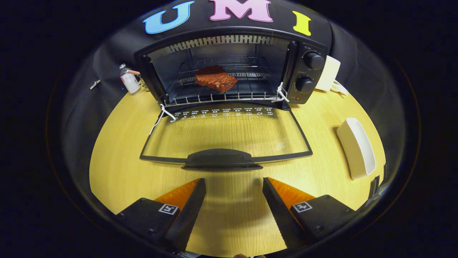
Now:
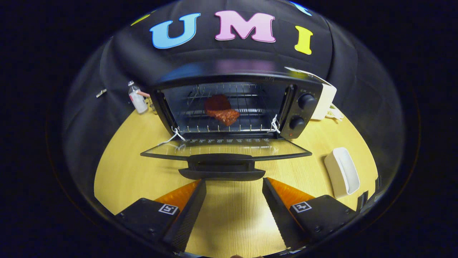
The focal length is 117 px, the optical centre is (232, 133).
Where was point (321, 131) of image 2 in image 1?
[328, 102]
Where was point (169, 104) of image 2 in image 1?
[157, 70]
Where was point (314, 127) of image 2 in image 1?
[320, 98]
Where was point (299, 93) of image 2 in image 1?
[303, 49]
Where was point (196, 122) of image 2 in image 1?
[187, 92]
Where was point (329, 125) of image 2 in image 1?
[336, 98]
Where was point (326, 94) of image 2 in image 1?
[330, 64]
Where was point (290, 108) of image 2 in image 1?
[295, 67]
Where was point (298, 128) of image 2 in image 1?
[306, 89]
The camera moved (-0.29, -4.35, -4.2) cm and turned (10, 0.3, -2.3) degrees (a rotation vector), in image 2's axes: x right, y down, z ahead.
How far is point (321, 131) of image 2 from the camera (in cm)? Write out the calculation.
Match in image 1: (328, 102)
Lens distortion: too large to triangulate
Depth ≈ 32.0 cm
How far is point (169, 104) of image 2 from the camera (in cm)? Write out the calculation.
Match in image 1: (157, 70)
Lens distortion: too large to triangulate
Depth ≈ 22.0 cm
